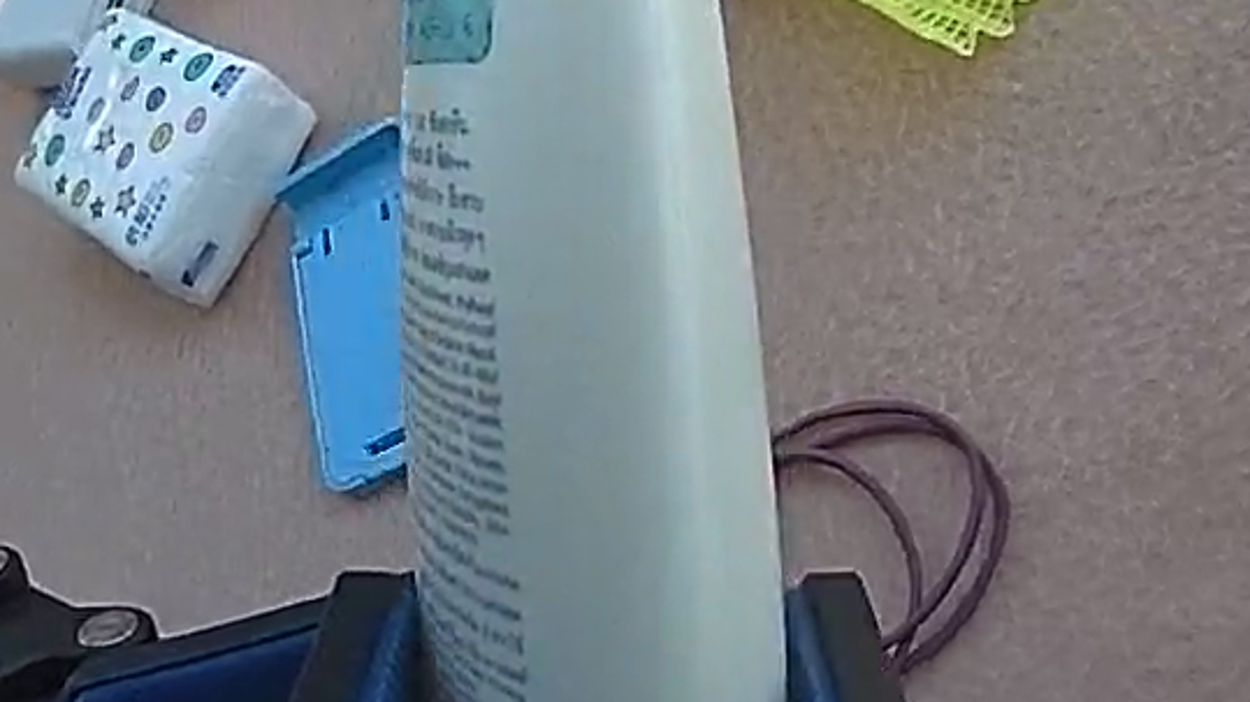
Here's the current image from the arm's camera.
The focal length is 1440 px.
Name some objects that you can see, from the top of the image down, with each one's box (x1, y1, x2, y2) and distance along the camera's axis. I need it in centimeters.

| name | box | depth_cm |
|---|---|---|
| white patterned tissue pack | [16, 12, 315, 306] | 31.8 |
| blue plastic tray | [278, 120, 406, 493] | 31.9 |
| purple cord loop | [772, 398, 1009, 672] | 21.5 |

